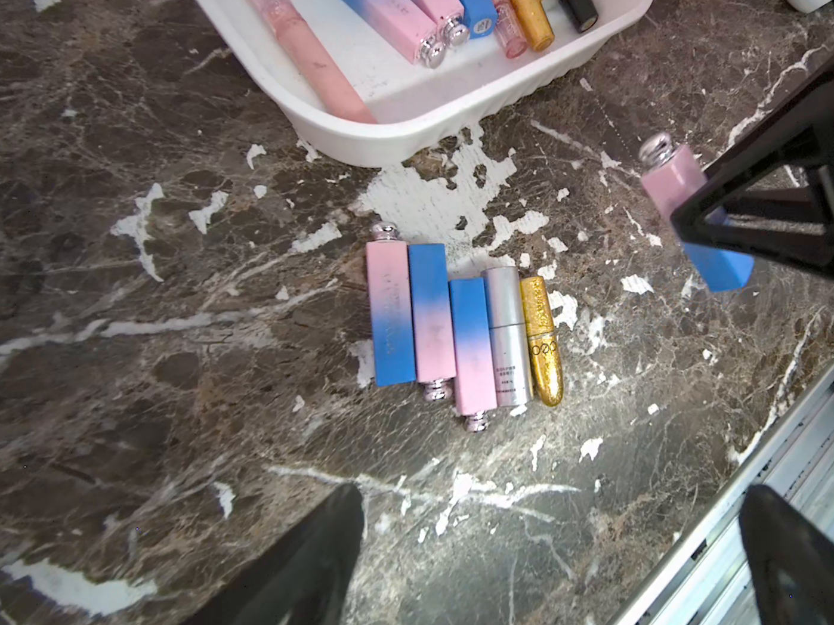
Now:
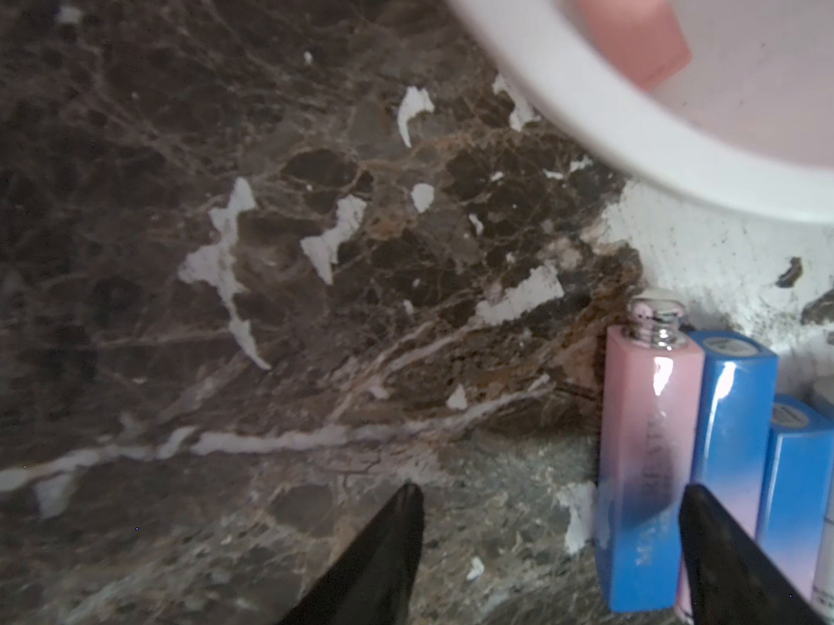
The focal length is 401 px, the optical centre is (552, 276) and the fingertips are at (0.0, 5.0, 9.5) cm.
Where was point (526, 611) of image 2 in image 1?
[336, 432]
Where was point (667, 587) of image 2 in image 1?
[408, 367]
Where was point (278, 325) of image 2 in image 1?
[171, 257]
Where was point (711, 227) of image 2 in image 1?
[415, 202]
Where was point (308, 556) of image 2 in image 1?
[178, 403]
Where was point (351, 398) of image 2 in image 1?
[215, 296]
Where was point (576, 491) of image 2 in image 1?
[361, 346]
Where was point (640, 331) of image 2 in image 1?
[376, 238]
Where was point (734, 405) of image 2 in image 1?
[424, 265]
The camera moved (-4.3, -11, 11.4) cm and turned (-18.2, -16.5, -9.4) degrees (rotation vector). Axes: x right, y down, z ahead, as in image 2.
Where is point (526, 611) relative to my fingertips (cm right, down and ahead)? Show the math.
Same point in image 1: (336, 432)
Lens distortion: small
Corrected for the turn = (336, 432) rotated by (18.2, 16.5, 9.4) degrees = (467, 266)
Disparity in y = 266 − 611 = -345 px
Pixels from centre = 266 − 276 = -10 px
Depth = (focal length × move down − pixels from centre × move ahead) / disparity = (401 × (-11) − (-10) × 11.4) / (-345) = (-4411 − (-114)) / (-345) = -4297 / (-345) = 12.5 cm
Right of the camera ≈ -0.8 cm
Down from the camera ≈ 9.8 cm
From the fingertips = (right, down, depth) − fingertips = (-0.8, 9.8, 12.5) − (0.0, 5.0, 9.5) = (-0.8, 4.8, 3.0) cm
Is that point where the fingertips would close? no
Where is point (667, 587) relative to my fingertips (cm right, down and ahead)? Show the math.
Same point in image 1: (408, 367)
Lens distortion: small
Corrected for the turn = (408, 367) rotated by (18.2, 16.5, 9.4) degrees = (529, 222)
Disparity in y = 222 − 587 = -365 px
Pixels from centre = 222 − 276 = -54 px
Depth = (focal length × move down − pixels from centre × move ahead) / disparity = (401 × (-11) − (-54) × 11.4) / (-365) = (-4411 − (-615.6)) / (-365) = -3795.4 / (-365) = 10.4 cm
Right of the camera ≈ 3.0 cm
Down from the camera ≈ 7.5 cm
From the fingertips = (right, down, depth) − fingertips = (3.0, 7.5, 10.4) − (0.0, 5.0, 9.5) = (3.0, 2.5, 0.9) cm
Is that point where the fingertips would close? no
